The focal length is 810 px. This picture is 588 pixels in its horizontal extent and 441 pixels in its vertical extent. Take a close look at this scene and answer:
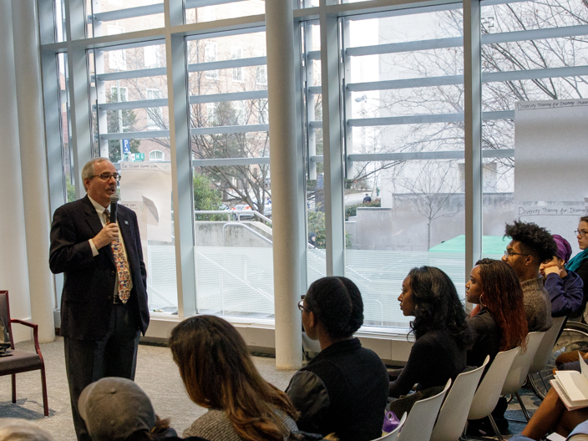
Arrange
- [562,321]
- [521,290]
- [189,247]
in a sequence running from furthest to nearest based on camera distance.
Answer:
[189,247], [562,321], [521,290]

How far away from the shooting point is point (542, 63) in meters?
6.42

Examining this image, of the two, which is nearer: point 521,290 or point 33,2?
point 521,290

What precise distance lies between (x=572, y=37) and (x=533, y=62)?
0.32m

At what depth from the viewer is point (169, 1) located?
7453 millimetres

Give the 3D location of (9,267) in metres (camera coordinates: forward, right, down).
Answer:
(7.87, -2.80, 0.47)

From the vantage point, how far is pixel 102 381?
232cm

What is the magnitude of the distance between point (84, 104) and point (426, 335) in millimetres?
5419

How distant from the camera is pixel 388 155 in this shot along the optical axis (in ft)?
22.8

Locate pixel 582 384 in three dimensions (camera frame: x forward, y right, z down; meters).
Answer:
(3.48, 1.23, 0.70)

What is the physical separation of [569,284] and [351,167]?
7.67ft

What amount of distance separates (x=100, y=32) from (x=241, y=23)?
175 centimetres

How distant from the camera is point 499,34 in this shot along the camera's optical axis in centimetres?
652

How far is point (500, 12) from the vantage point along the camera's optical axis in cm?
650

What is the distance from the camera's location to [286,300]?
680 centimetres

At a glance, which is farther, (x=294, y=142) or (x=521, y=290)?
(x=294, y=142)

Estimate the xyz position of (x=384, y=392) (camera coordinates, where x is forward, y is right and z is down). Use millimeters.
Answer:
(3064, 343, 654)

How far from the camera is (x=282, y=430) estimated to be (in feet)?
7.78

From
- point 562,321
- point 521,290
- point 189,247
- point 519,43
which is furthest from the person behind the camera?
point 189,247

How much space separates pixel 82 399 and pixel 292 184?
454cm

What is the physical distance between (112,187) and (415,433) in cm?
225

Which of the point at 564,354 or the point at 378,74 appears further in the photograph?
the point at 378,74

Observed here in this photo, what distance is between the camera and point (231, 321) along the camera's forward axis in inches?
305
